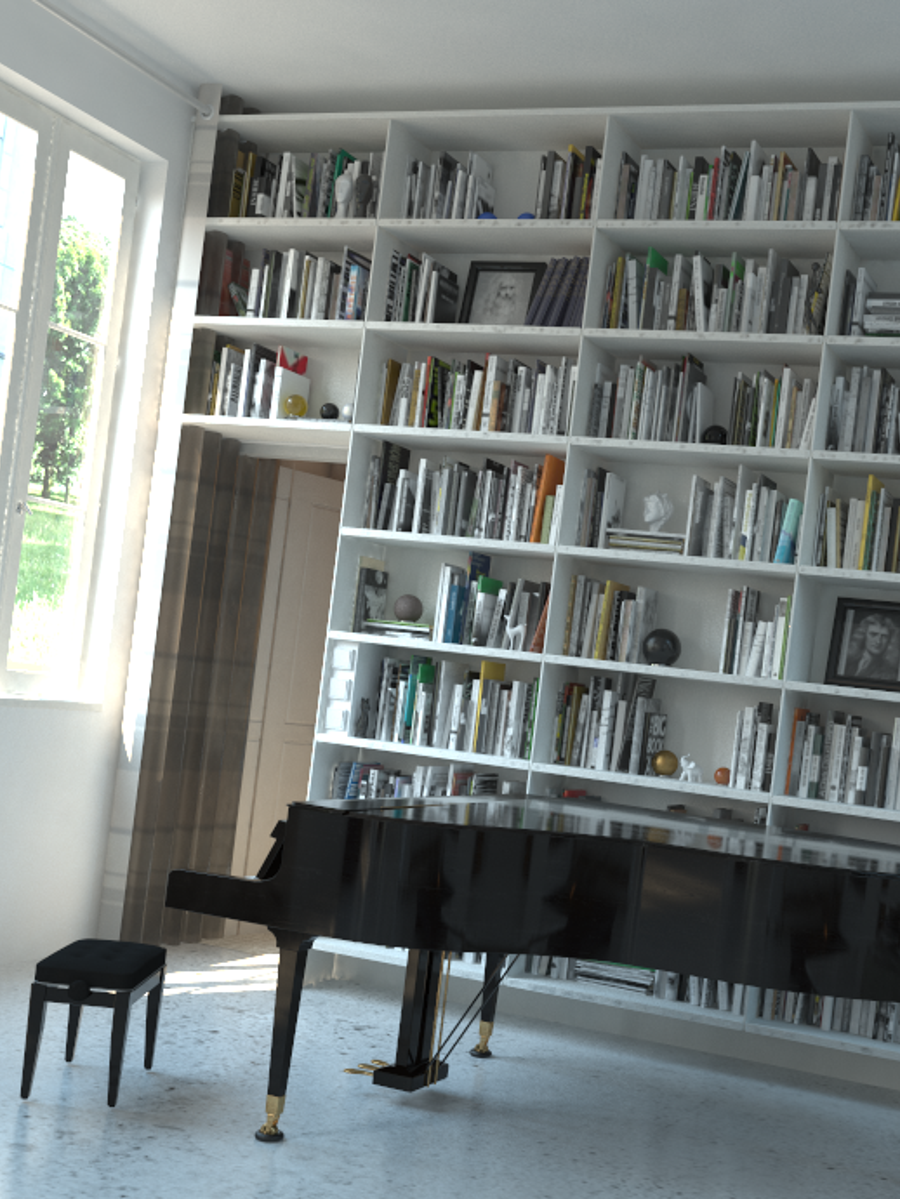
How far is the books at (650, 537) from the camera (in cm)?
528.3
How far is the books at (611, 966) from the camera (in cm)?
524.3
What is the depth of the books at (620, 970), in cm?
523.6
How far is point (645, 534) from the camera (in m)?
5.273
